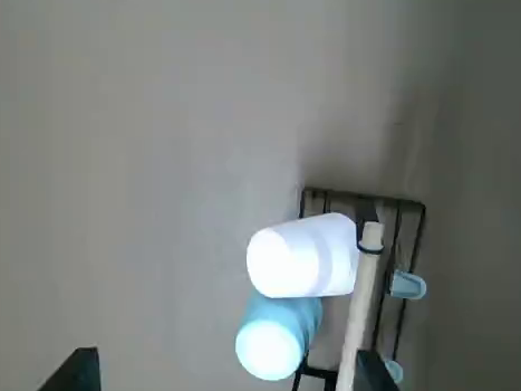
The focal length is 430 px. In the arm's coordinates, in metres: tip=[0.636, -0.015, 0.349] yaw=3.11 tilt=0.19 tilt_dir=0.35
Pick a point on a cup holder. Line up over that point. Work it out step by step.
Cup holder: pixel (356, 311)
Going straight down, the gripper lands at: (291, 225)
Offset right in the picture ≈ 0.054 m
Offset up in the picture ≈ -0.054 m
Picture right, in the arm's axes = (cos(yaw), sin(yaw)) = (cos(3.11), sin(3.11)) = (-1.000, 0.032)
Picture up, in the arm's axes = (-sin(yaw), cos(yaw)) = (-0.032, -1.000)
Move = offset right * picture right + offset up * picture up = 0.054 * (-1.000, 0.032) + (-0.054) * (-0.032, -1.000) = (-0.052, 0.056) m
New position = tip + move = (0.636, -0.015) + (-0.052, 0.056) = (0.584, 0.041) m
Distance to move = sqrt((-0.052)^2 + 0.056^2) = 0.076 m
Lined up already (within 0.02 m)? 0.076 >= 0.02, so no
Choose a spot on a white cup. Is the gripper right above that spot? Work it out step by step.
White cup: pixel (301, 255)
Going straight down, the gripper lands at: (291, 225)
Offset right in the picture ≈ 0.011 m
Offset up in the picture ≈ -0.020 m
Picture right, in the arm's axes = (cos(yaw), sin(yaw)) = (cos(3.11), sin(3.11)) = (-1.000, 0.032)
Picture up, in the arm's axes = (-sin(yaw), cos(yaw)) = (-0.032, -1.000)
Move = offset right * picture right + offset up * picture up = 0.011 * (-1.000, 0.032) + (-0.020) * (-0.032, -1.000) = (-0.010, 0.020) m
New position = tip + move = (0.636, -0.015) + (-0.010, 0.020) = (0.626, 0.005) m
Distance to move = sqrt((-0.010)^2 + 0.020^2) = 0.022 m
Lined up (within 0.02 m)? 0.022 >= 0.02, so no
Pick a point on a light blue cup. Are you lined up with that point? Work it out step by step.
Light blue cup: pixel (276, 337)
Going straight down, the gripper lands at: (291, 225)
Offset right in the picture ≈ -0.008 m
Offset up in the picture ≈ -0.087 m
Picture right, in the arm's axes = (cos(yaw), sin(yaw)) = (cos(3.11), sin(3.11)) = (-1.000, 0.032)
Picture up, in the arm's axes = (-sin(yaw), cos(yaw)) = (-0.032, -1.000)
Move = offset right * picture right + offset up * picture up = -0.008 * (-1.000, 0.032) + (-0.087) * (-0.032, -1.000) = (0.011, 0.087) m
New position = tip + move = (0.636, -0.015) + (0.011, 0.087) = (0.647, 0.072) m
Distance to move = sqrt(0.011^2 + 0.087^2) = 0.088 m
Lined up (within 0.02 m)? 0.088 >= 0.02, so no
